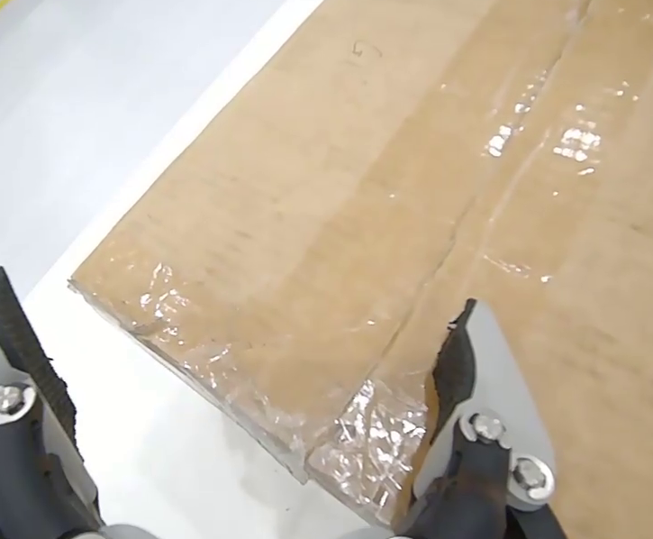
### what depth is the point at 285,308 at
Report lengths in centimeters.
approximately 13.6 centimeters

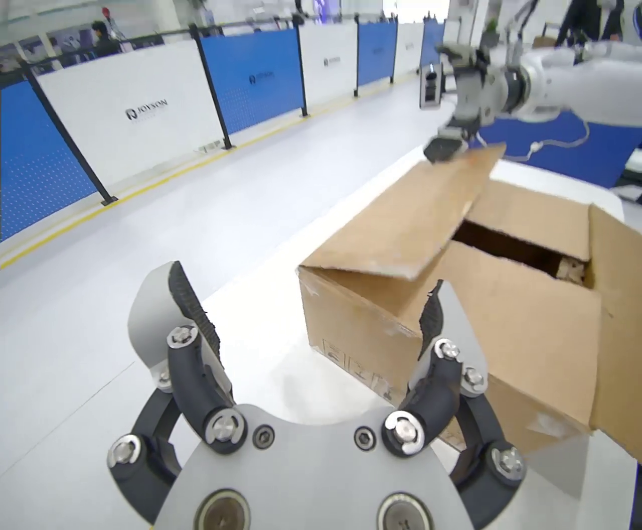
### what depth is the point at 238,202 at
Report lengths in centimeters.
approximately 196.2 centimeters

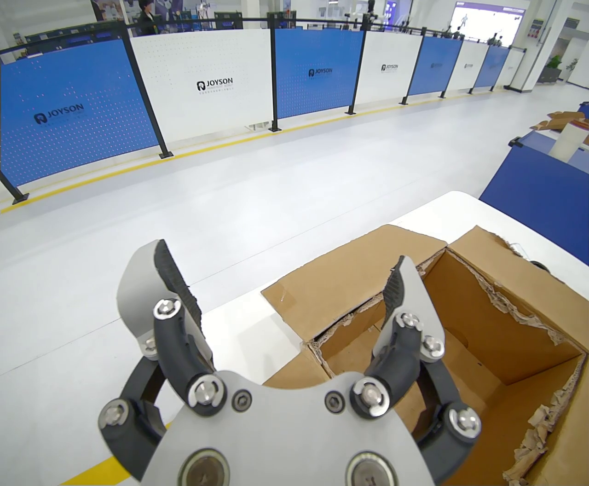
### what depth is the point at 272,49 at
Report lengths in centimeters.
approximately 232.2 centimeters

